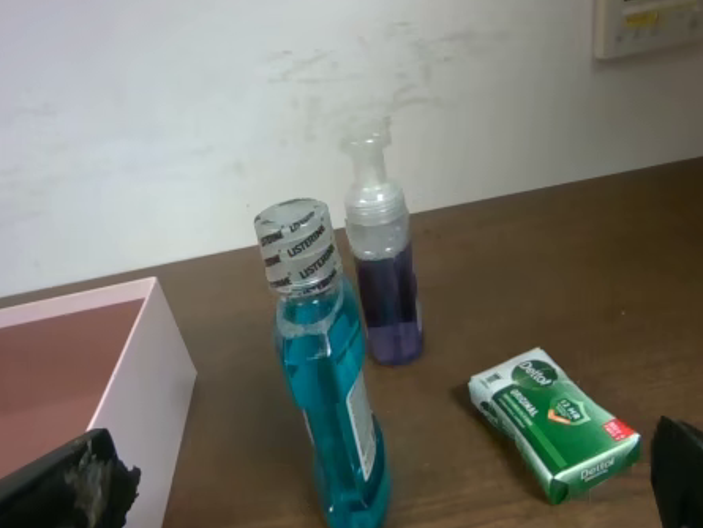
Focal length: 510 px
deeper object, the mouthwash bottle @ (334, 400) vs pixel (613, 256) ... pixel (613, 256)
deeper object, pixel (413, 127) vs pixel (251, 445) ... pixel (413, 127)
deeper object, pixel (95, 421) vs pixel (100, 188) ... pixel (100, 188)
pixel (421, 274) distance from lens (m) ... 0.497
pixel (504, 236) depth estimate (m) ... 0.538
